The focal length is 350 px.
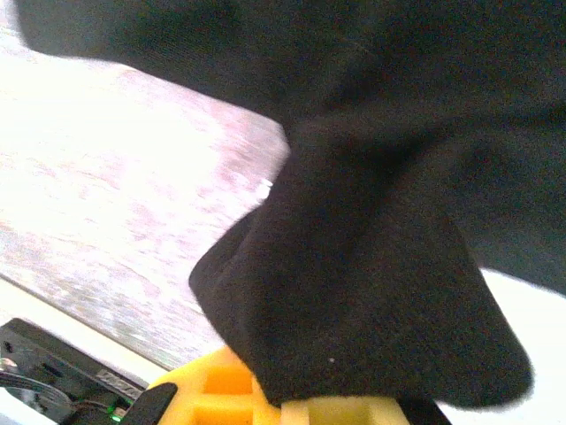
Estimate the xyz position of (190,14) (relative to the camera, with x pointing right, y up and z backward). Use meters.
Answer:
(-0.028, 0.064, -0.111)

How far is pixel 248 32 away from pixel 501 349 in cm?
10.9

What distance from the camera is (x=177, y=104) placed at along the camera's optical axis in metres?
0.13

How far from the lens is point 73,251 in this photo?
0.18 metres

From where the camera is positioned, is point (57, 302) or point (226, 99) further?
point (57, 302)

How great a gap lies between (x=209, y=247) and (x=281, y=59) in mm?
81

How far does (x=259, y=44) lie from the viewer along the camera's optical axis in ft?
0.36

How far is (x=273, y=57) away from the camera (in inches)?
4.38

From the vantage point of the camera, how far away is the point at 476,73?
0.319ft

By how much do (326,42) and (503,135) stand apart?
58mm

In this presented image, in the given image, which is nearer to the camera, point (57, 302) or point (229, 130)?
point (229, 130)

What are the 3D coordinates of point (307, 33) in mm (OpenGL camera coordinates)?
(9, 55, -106)

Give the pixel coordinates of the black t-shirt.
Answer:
(371, 266)

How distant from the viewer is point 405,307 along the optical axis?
0.07 metres

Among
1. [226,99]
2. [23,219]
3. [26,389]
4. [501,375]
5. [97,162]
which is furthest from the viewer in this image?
[26,389]

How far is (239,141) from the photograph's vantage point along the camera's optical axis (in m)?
0.13

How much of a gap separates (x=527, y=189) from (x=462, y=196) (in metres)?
0.02

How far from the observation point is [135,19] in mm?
115
